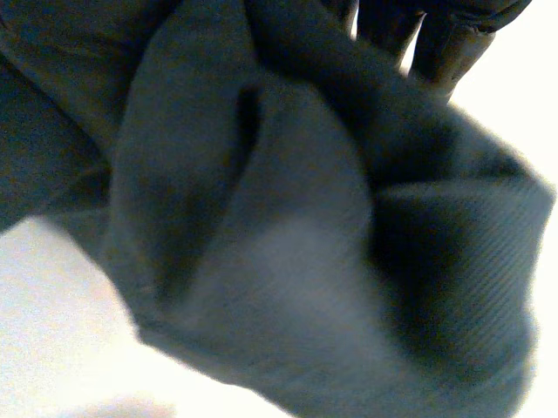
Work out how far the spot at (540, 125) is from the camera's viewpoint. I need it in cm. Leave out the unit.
44.7
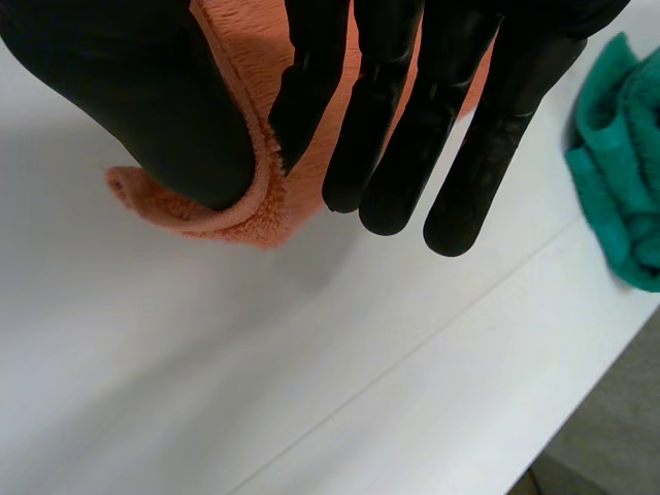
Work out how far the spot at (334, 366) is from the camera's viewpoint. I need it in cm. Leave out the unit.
21.2
